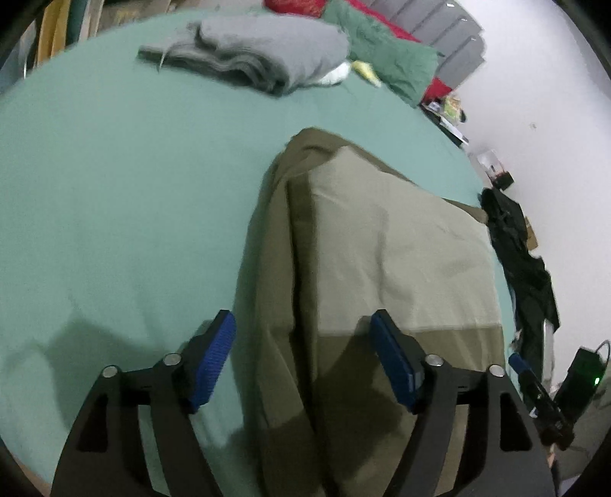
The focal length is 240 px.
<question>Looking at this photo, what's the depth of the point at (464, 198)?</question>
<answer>55.9cm</answer>
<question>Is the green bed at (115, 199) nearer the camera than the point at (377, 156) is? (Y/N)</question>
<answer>Y</answer>
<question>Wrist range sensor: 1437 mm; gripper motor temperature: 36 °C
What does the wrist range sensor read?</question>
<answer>1437 mm</answer>
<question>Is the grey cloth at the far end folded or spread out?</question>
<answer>Folded</answer>
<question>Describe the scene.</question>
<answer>A two-tone olive and beige cloth item lies on a bed covered with a plain green sheet, with black gripper fingers with blue pads in the foreground. Farther back are a folded grey cloth, a green pillow and some red fabric near a grey headboard. A white wall runs along the right, with dark items beside the bed.</answer>
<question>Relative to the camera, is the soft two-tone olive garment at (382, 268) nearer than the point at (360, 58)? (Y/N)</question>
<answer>Y</answer>
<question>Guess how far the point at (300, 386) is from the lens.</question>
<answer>10.8cm</answer>
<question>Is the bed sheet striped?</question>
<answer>No, it's plain.</answer>
